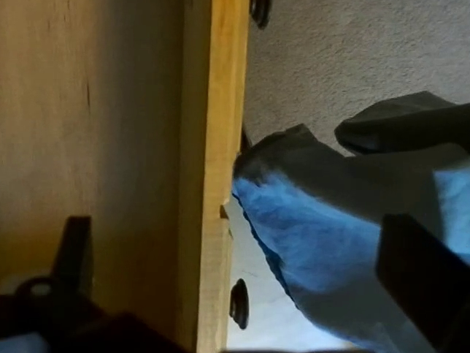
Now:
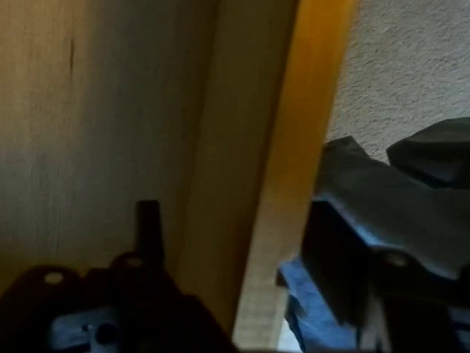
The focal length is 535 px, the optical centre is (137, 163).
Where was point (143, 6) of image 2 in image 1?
[132, 57]
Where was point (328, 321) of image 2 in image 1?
[300, 266]
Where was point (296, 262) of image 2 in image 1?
[232, 203]
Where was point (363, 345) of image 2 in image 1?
on the gripper
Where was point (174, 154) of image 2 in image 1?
[164, 153]
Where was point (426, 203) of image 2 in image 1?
[341, 167]
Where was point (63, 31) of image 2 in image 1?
[80, 79]
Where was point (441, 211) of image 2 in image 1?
[348, 171]
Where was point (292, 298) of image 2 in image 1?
[274, 254]
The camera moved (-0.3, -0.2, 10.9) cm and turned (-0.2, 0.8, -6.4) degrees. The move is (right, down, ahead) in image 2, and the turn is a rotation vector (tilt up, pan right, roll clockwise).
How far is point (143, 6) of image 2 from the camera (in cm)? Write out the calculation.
Same point in image 1: (132, 57)
Lens distortion: small
With the camera's turn undone = (132, 57) rotated by (0.2, -0.8, 6.4) degrees = (136, 55)
Shift in y = 55 - 6 = 49 px
Pixels from centre = 55 - 163 = -108 px
Depth = (focal length * move down - pixels from centre * move ahead) / shift = (535 * (-0.2) - (-108) * 10.9) / 49 = (-107 - (-1177.2)) / 49 = 1070.2 / 49 = 21.8 cm
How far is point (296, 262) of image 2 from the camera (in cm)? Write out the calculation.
Same point in image 1: (232, 203)
Lens distortion: small
With the camera's turn undone = (232, 203) rotated by (0.2, -0.8, 6.4) degrees = (219, 211)
Shift in x = 219 - 296 = -77 px
Pixels from centre = 219 - 137 = 82 px
Depth = (focal length * move right - pixels from centre * move ahead) / shift = (535 * (-0.3) - 82 * 10.9) / (-77) = (-160.5 - 893.8) / (-77) = -1054.3 / (-77) = 13.7 cm
